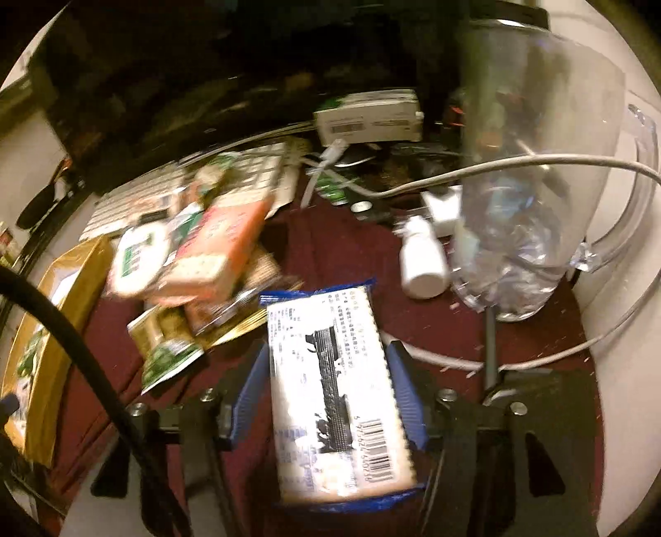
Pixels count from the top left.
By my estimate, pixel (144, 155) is 30.8cm from the camera.
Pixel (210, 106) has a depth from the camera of 25.9cm.
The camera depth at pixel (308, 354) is 10.7cm.
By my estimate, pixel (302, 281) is 15.9cm from the camera.
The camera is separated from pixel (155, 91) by 22.5cm.
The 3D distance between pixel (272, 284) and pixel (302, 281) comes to 2.1cm.
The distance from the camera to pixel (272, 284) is 14.6cm.
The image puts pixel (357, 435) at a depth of 8.2cm.
